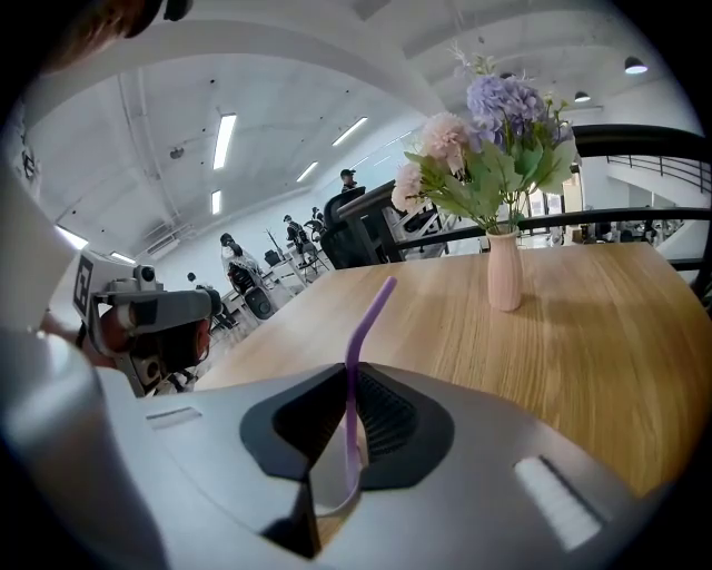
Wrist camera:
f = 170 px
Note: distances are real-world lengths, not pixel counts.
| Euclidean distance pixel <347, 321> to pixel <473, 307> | 288 mm. |
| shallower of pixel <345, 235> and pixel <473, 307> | Pixel <473, 307>. |
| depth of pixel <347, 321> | 424 mm. |
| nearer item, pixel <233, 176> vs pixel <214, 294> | Pixel <214, 294>. |
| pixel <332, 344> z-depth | 369 mm. |
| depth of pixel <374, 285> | 527 mm. |
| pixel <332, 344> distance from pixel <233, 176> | 5644 mm. |
